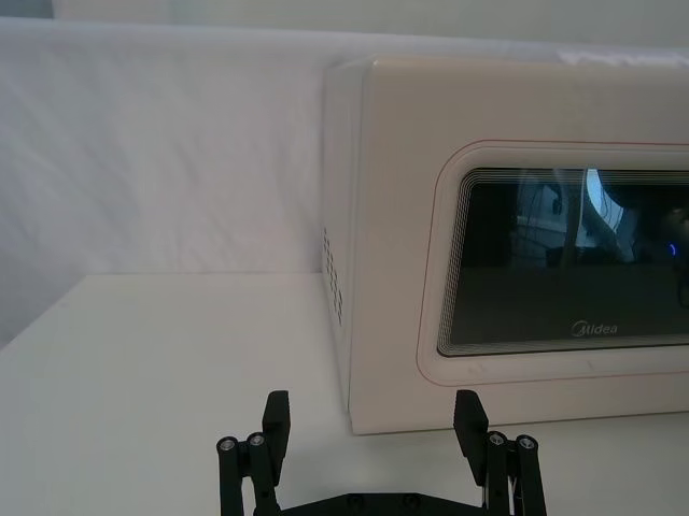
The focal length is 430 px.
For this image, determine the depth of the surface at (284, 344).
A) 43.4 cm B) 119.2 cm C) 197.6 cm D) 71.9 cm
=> A
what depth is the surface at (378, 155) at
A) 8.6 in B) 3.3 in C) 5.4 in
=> A
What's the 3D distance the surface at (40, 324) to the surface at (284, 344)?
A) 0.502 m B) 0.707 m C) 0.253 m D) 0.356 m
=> C
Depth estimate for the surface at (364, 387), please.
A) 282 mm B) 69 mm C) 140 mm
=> A
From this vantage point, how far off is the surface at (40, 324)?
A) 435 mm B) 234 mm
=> A
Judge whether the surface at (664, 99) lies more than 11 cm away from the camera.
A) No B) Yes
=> B
